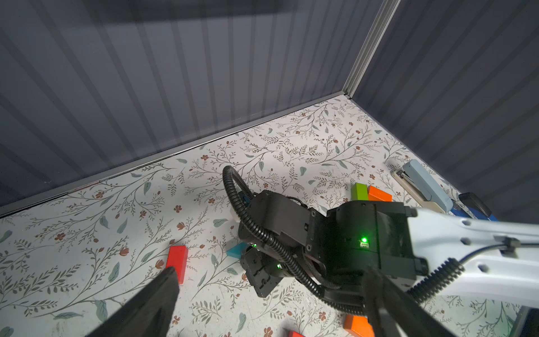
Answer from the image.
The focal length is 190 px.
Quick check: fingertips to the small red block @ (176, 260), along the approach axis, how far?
Approximately 17.5 centimeters.
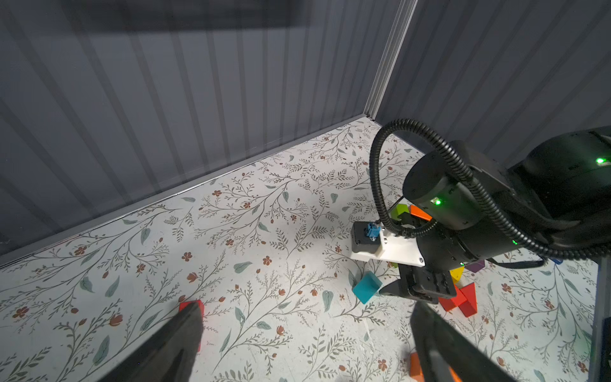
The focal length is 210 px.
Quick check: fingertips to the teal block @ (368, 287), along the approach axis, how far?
Approximately 19.9 centimeters.
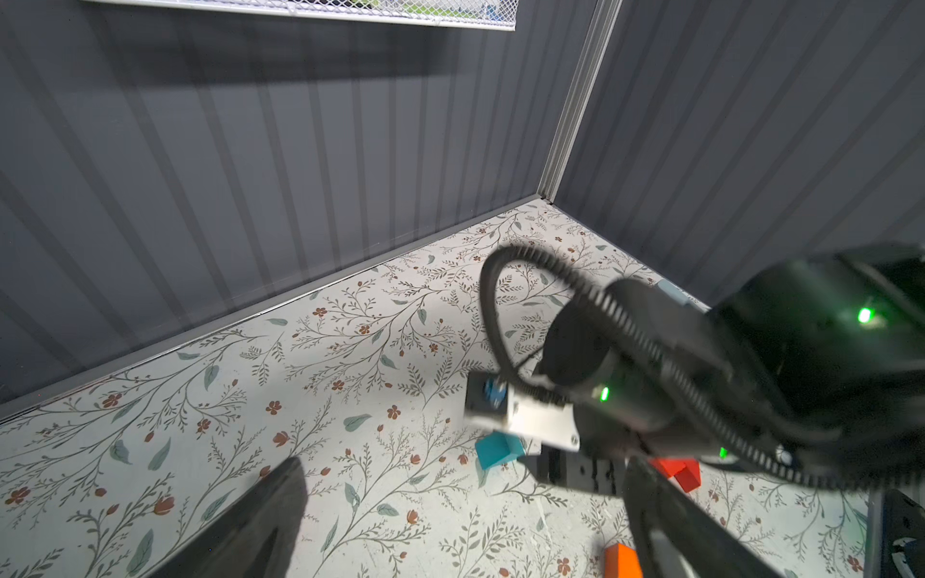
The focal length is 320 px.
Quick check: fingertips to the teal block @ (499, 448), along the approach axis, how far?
Approximately 19.7 centimeters.
